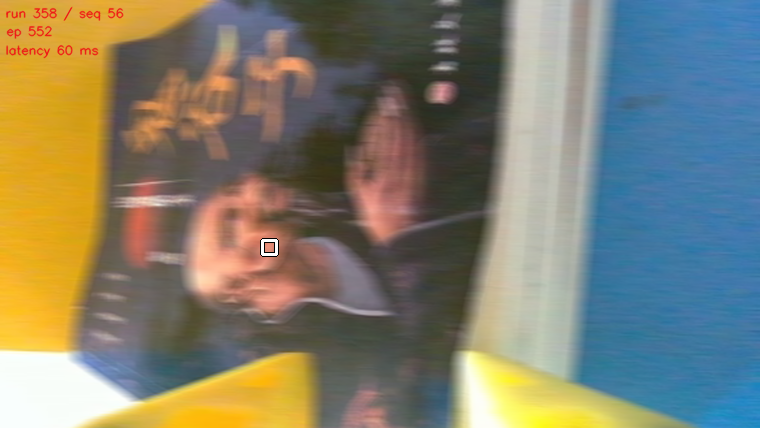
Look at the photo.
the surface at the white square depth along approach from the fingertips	1.8 inches
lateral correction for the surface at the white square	1.2 inches to the left
